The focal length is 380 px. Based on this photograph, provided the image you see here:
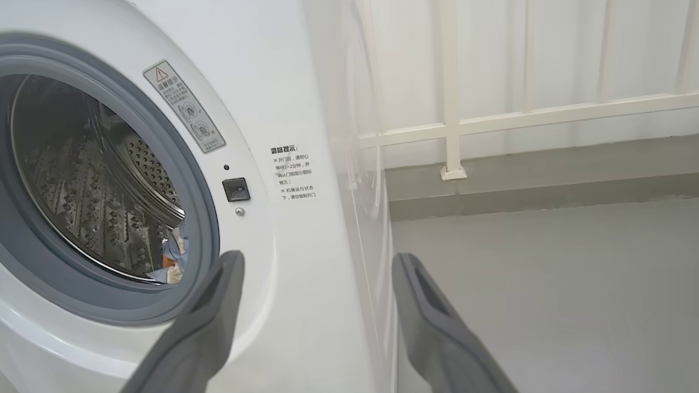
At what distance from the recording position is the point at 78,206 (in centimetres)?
57.6

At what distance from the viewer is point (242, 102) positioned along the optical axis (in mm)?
273

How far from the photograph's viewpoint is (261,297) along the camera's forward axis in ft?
1.231

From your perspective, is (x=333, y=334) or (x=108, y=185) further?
(x=108, y=185)

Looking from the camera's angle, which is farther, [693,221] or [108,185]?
[693,221]

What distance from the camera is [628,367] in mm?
619

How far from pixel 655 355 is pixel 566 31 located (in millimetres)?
734

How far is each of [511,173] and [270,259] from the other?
924mm

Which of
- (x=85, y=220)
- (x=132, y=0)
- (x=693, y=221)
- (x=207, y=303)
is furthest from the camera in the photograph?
(x=693, y=221)

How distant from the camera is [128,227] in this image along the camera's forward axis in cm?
64.3

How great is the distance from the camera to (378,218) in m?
0.541

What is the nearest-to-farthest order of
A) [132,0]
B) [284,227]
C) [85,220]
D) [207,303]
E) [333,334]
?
1. [207,303]
2. [132,0]
3. [284,227]
4. [333,334]
5. [85,220]

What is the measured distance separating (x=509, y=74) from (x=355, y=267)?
871 millimetres

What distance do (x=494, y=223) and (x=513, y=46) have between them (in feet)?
1.499

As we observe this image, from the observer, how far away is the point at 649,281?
78.5 cm

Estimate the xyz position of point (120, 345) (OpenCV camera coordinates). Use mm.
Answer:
(-300, 197, 449)

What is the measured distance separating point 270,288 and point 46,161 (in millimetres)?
438

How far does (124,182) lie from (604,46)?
3.713 feet

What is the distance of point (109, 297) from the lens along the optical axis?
450mm

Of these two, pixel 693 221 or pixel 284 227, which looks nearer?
pixel 284 227

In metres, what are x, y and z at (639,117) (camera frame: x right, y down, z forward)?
(0.791, -0.218, 1.090)

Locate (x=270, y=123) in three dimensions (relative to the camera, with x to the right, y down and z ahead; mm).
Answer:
(-61, -56, 278)

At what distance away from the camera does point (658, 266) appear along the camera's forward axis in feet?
2.695
